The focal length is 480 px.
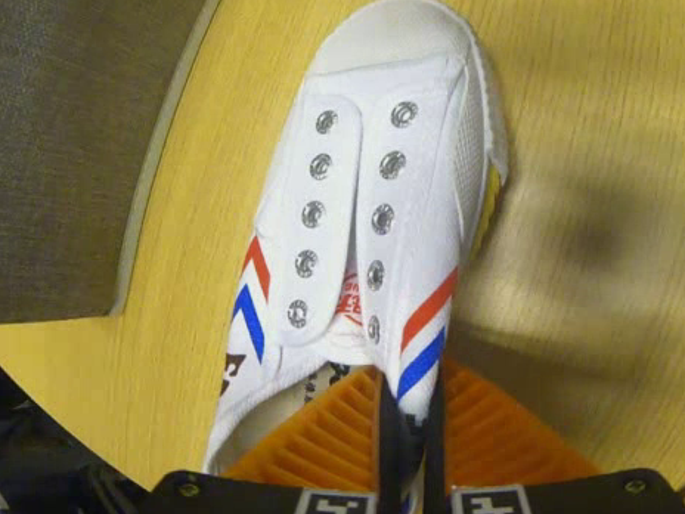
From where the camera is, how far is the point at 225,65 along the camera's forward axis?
0.787 feet

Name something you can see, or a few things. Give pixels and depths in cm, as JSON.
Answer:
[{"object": "bench", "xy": [637, 6], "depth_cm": 14.8}, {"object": "grey fabric box", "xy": [31, 80], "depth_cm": 15.7}]

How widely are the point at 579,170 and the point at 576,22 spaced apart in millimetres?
74

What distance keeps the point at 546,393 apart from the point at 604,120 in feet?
0.424

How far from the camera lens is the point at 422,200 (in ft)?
0.416

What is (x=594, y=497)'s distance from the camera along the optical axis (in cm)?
6.8

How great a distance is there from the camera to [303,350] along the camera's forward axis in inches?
5.87

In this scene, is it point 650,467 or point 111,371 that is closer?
point 650,467

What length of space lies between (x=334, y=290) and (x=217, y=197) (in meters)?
0.125

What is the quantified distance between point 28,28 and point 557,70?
21.8cm

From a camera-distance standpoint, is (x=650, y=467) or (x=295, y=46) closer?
(x=650, y=467)

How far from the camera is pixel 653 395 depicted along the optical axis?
16.0 cm

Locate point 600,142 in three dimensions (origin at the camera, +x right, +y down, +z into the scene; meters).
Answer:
(0.099, -0.048, 0.163)

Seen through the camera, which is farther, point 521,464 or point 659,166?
point 659,166

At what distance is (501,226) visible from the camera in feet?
0.601

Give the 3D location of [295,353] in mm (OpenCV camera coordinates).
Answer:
(-15, 35, 150)

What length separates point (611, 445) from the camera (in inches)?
6.63

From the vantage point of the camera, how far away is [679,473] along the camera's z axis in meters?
0.155
